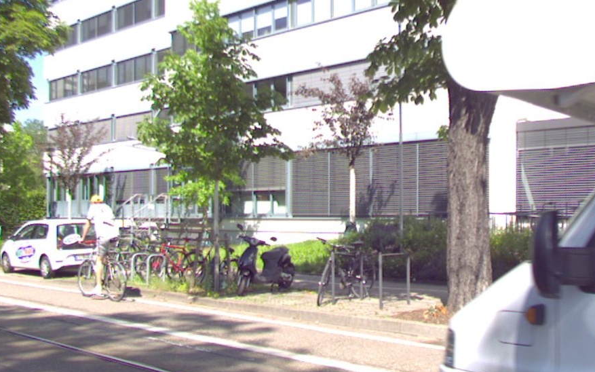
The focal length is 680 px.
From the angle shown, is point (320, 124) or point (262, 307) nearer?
point (262, 307)

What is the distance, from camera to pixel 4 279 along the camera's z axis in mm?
18427

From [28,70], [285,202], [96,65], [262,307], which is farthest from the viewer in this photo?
[96,65]

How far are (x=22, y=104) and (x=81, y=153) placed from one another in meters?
10.2

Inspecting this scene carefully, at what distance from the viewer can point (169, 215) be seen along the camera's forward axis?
29.2m

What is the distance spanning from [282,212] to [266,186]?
136 cm

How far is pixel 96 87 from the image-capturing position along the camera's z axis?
41372mm

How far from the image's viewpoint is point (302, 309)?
36.6 ft

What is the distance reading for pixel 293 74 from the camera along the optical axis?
26978mm

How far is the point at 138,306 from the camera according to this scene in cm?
1210

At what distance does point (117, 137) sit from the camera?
130 ft

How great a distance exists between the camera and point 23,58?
28903 millimetres

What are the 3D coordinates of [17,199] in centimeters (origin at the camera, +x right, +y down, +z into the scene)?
(-1660, 81, 4122)

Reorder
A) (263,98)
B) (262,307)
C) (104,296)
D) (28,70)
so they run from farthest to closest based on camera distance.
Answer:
(28,70) → (263,98) → (104,296) → (262,307)

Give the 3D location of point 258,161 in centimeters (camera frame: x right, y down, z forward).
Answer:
(-79, -47, 1377)

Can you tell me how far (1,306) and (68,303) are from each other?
3.56ft

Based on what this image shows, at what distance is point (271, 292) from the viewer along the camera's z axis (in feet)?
44.3

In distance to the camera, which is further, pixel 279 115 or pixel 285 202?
pixel 285 202

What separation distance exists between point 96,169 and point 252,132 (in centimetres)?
2874

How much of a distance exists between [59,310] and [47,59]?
37.5 m

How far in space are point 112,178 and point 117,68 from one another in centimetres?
1096

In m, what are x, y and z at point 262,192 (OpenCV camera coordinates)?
(-1.44, 0.28, 28.17)

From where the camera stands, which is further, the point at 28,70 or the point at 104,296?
the point at 28,70
